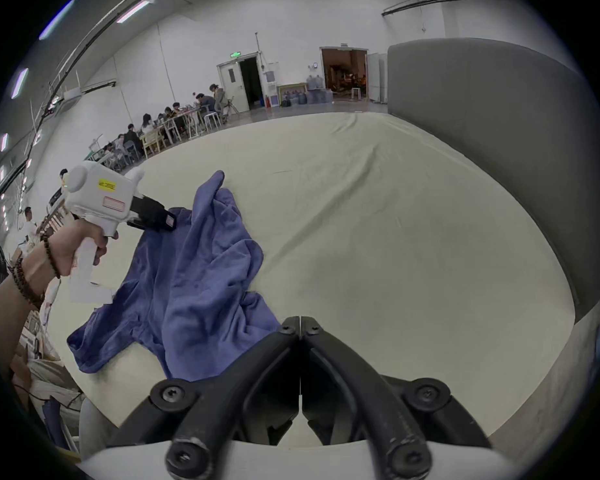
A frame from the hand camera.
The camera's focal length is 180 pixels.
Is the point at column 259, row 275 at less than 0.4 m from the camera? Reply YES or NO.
YES

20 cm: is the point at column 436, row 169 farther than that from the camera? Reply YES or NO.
YES

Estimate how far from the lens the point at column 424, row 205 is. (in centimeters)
About 32.7 cm

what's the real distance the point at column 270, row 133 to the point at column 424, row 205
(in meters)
About 0.775 m

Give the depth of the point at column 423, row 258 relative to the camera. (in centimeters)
About 24.5 cm

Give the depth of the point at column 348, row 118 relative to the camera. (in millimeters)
About 882 mm

